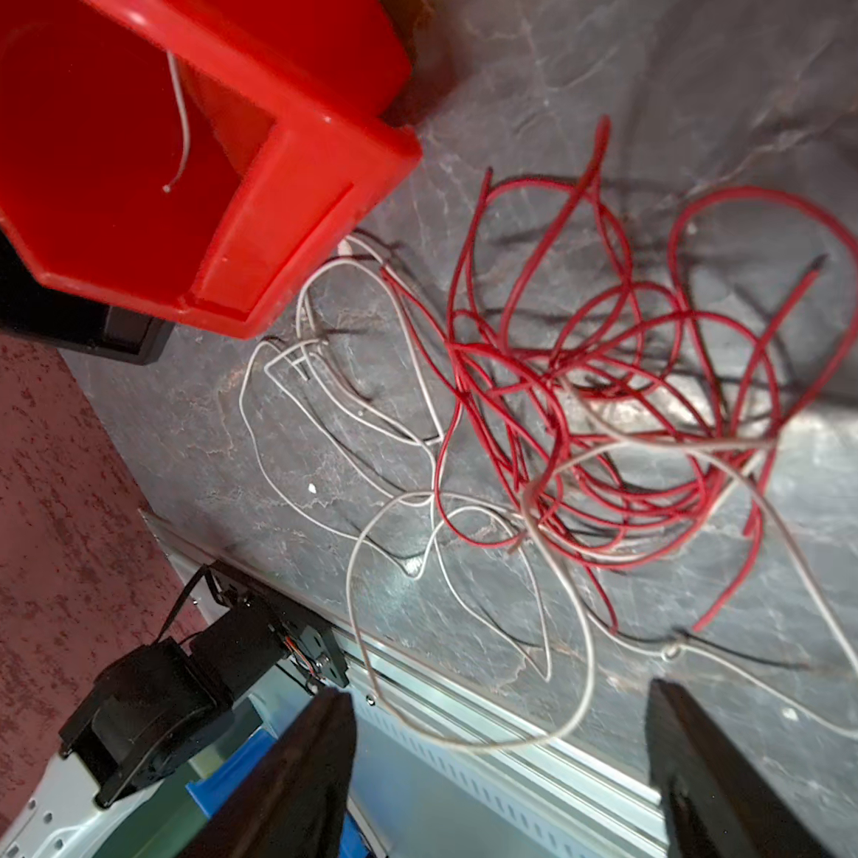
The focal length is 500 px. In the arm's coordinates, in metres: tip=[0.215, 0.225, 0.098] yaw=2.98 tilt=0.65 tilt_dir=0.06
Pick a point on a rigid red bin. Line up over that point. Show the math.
Rigid red bin: at (37, 84)
Where the gripper would land: (662, 480)
Error right in the picture ≈ -0.209 m
Error up in the picture ≈ 0.091 m
Picture right, in the arm's axes = (cos(yaw), sin(yaw)) = (cos(2.98), sin(2.98)) = (-0.987, 0.161)
Picture up, in the arm's axes = (-sin(yaw), cos(yaw)) = (-0.161, -0.987)
Move = error right × picture right + error up × picture up = -0.209 × (-0.987, 0.161) + 0.091 × (-0.161, -0.987) = (0.192, -0.123) m
Target = tip + move = (0.215, 0.225) + (0.192, -0.123) = (0.407, 0.102) m
Distance to move = √(0.192² + (-0.123)²) = 0.228 m
Already lined up (within 0.02 m)? 0.228 ≥ 0.02, so no
